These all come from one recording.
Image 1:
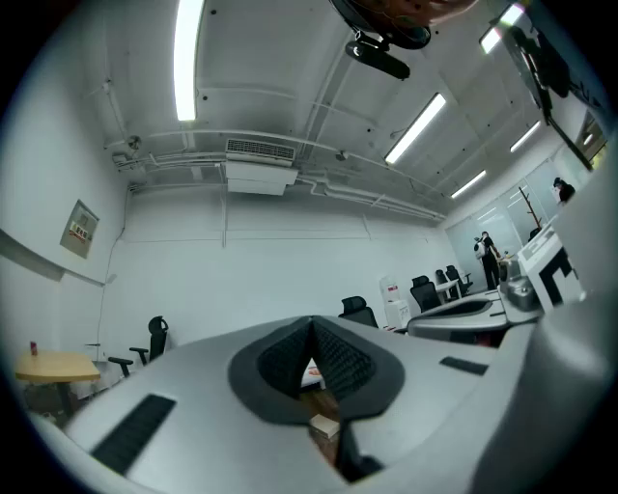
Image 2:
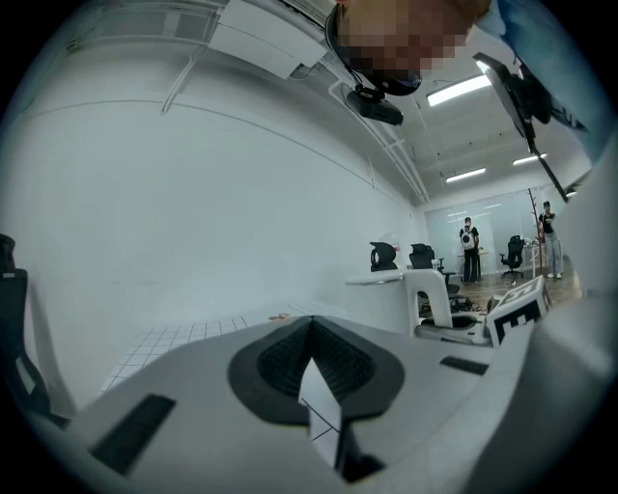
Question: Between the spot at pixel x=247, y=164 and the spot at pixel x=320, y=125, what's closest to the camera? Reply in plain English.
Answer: In the comparison between the spot at pixel x=247, y=164 and the spot at pixel x=320, y=125, the closer to the camera is the spot at pixel x=247, y=164.

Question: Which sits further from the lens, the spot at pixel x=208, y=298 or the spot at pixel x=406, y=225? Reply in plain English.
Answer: Between the spot at pixel x=406, y=225 and the spot at pixel x=208, y=298, the object deeper in the scene is the spot at pixel x=406, y=225.

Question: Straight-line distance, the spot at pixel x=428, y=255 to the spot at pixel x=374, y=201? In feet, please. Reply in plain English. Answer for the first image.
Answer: The actual distance between the spot at pixel x=428, y=255 and the spot at pixel x=374, y=201 is close to 8.2 ft.

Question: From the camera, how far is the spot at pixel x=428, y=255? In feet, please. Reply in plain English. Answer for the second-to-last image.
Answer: From the lens, the spot at pixel x=428, y=255 is about 11.2 ft away.

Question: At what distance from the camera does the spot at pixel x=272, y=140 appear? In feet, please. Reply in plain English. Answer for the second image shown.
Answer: From the lens, the spot at pixel x=272, y=140 is about 3.3 ft away.

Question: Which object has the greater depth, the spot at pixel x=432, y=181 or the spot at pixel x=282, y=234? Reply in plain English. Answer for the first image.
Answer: Comparing the spot at pixel x=282, y=234 and the spot at pixel x=432, y=181, the more distant object is the spot at pixel x=432, y=181.

